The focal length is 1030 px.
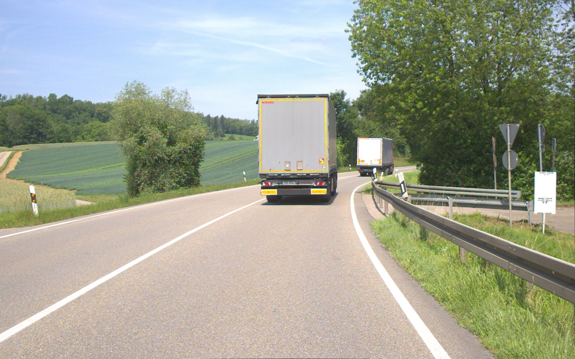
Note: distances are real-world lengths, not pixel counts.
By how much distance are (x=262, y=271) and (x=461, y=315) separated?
4.51 meters

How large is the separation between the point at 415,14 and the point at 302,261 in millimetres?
31343

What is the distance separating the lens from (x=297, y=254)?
1735 centimetres

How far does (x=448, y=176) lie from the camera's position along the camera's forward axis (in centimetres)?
4982

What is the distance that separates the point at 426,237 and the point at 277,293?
22.1ft

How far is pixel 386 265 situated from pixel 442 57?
3273 centimetres

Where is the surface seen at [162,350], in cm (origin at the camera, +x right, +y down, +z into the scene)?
(-101, 142, 838)

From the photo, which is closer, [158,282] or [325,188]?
[158,282]

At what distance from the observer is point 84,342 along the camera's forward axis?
8781 mm

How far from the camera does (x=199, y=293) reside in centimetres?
1212

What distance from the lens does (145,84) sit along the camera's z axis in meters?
78.1

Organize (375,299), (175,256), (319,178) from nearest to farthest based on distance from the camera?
(375,299) < (175,256) < (319,178)

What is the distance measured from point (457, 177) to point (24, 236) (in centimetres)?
3029

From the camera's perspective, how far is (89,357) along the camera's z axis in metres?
8.13

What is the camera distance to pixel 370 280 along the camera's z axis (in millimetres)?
13556

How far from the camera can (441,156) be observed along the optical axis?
4985cm

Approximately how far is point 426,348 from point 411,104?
128 ft

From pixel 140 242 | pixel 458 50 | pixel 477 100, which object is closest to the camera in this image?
pixel 140 242

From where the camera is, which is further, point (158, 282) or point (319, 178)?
point (319, 178)

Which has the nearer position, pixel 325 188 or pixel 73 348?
pixel 73 348

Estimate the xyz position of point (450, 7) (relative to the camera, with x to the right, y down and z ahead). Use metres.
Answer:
(7.81, -7.88, 48.46)

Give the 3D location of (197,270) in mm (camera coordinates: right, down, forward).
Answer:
(-1250, 1341, 14616)

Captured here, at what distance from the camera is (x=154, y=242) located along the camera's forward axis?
1973cm
